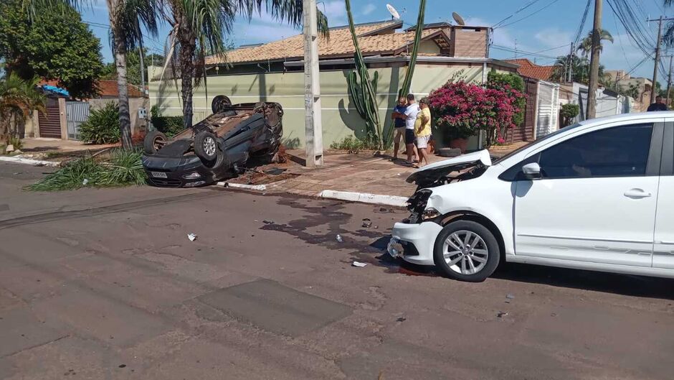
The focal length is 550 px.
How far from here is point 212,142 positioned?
1237cm

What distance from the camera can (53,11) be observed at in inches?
618

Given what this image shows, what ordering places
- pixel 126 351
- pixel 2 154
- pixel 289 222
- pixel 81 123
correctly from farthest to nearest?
pixel 81 123 > pixel 2 154 > pixel 289 222 > pixel 126 351

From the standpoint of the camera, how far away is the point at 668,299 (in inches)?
203

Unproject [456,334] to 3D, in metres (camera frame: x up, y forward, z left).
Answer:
(-1.18, 4.50, -0.98)

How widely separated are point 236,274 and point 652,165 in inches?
170

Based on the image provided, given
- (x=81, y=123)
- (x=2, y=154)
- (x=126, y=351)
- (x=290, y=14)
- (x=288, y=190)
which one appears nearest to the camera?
(x=126, y=351)

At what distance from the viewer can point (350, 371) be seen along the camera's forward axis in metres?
3.90

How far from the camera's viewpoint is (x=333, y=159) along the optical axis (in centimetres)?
1650

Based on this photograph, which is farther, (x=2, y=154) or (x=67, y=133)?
(x=67, y=133)

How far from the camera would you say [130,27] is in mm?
16953

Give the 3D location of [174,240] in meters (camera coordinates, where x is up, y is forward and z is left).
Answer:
(-0.72, 7.81, 2.31)

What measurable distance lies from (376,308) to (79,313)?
107 inches

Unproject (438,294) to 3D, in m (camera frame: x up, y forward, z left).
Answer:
(-1.03, 5.40, -1.00)

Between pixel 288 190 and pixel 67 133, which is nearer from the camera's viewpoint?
pixel 288 190

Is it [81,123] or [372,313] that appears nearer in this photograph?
[372,313]

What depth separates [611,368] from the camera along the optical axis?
3.88m

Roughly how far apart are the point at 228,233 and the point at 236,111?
662cm

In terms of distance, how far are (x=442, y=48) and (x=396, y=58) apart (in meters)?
7.05

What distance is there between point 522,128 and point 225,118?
13.0m

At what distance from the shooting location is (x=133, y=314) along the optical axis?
197 inches

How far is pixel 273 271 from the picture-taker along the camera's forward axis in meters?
6.27

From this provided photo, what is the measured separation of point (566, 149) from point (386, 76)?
12.7 metres
